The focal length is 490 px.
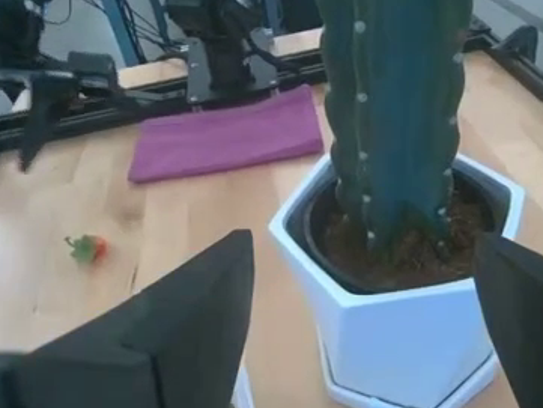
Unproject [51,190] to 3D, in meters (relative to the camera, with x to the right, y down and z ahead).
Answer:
(-0.249, -0.016, 0.588)

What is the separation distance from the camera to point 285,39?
0.785 metres

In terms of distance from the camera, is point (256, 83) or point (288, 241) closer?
point (288, 241)

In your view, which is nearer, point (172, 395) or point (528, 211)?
point (172, 395)

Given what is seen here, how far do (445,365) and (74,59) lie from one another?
0.361 meters

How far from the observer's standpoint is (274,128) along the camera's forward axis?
0.581 meters

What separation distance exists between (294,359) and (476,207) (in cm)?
17.8

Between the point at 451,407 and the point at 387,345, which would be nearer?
the point at 387,345

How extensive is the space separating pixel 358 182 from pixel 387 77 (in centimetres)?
6.4

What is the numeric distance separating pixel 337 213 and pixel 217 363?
22.4 cm

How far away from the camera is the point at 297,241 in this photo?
0.907ft

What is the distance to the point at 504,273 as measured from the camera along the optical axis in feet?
0.293

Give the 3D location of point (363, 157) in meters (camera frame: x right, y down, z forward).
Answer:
(0.042, -0.021, 0.220)

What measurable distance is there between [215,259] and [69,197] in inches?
20.63

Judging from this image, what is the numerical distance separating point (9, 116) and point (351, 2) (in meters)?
0.628

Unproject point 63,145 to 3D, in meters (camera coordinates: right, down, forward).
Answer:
(-0.269, -0.078, 0.666)

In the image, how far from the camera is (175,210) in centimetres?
52.1

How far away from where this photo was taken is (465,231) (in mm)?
266

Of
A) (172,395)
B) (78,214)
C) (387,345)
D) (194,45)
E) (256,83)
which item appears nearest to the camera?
(172,395)

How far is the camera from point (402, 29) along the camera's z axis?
0.569 feet

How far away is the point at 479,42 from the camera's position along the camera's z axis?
0.665 meters

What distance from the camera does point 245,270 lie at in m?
0.095

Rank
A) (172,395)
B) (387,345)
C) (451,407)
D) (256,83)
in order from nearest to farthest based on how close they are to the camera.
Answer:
(172,395)
(387,345)
(451,407)
(256,83)
